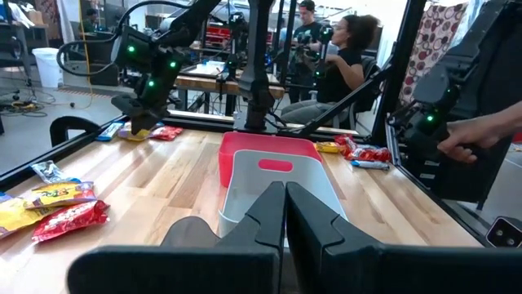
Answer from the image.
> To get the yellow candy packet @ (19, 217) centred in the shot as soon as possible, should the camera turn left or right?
left
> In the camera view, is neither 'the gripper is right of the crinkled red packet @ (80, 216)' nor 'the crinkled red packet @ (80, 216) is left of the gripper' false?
yes
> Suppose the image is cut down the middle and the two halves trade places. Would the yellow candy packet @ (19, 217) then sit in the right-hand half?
yes
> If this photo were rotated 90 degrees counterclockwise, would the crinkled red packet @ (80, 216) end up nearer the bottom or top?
bottom
